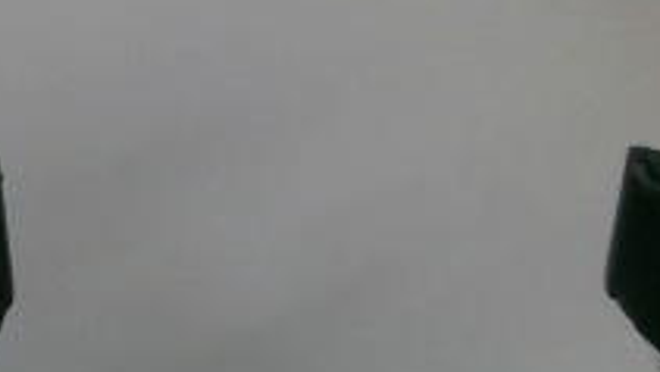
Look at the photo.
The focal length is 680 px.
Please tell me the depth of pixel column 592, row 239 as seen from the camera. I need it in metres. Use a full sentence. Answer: The camera is separated from pixel column 592, row 239 by 0.198 metres.
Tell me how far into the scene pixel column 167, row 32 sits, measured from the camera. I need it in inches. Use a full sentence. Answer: Seen from the camera, pixel column 167, row 32 lies at a depth of 8.7 inches.
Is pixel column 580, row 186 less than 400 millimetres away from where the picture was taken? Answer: Yes
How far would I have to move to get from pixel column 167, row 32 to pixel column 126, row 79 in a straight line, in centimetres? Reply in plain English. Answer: Straight-line distance, pixel column 167, row 32 to pixel column 126, row 79: 2.6 centimetres.
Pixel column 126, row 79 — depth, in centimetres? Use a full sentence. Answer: The distance from the camera to pixel column 126, row 79 is 20.5 centimetres.
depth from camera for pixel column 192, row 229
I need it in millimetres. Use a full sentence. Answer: From the lens, pixel column 192, row 229 is about 177 millimetres away.
